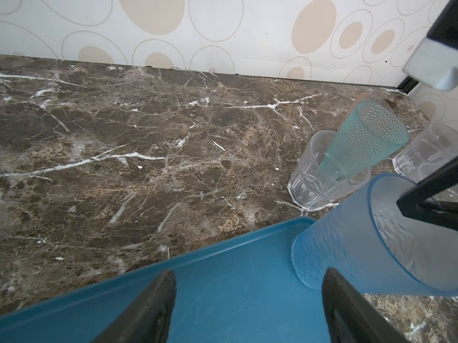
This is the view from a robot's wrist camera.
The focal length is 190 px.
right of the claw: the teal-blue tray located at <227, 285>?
No
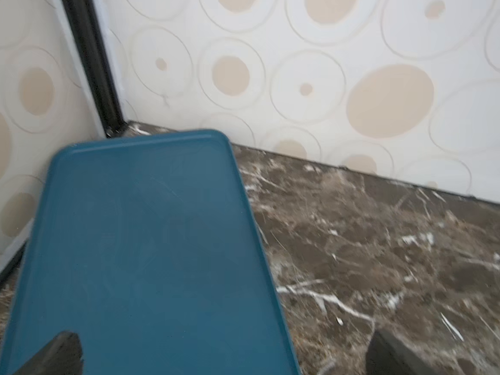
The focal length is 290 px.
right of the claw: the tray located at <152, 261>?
No
